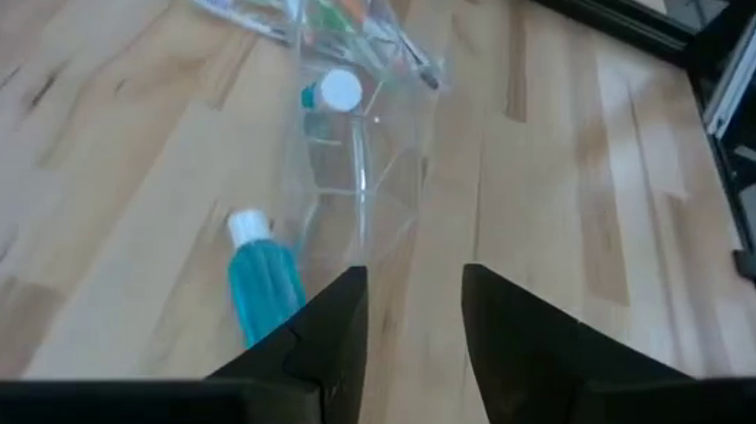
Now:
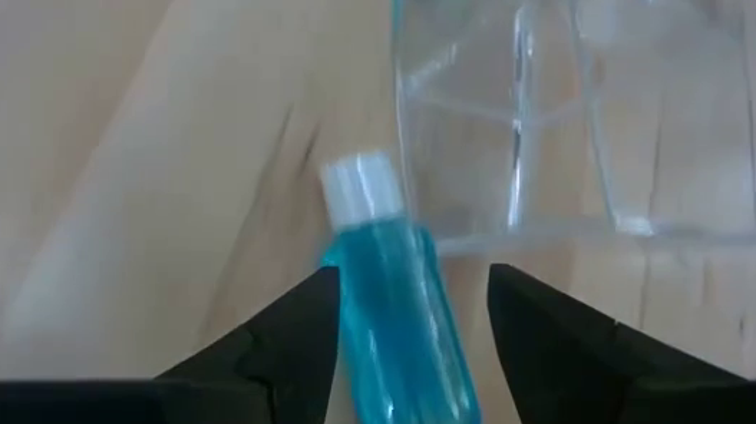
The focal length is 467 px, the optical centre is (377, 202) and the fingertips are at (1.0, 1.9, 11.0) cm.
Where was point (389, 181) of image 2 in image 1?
[262, 222]
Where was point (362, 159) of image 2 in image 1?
[248, 213]
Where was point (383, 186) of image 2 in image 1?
[259, 225]
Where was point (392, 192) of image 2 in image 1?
[263, 227]
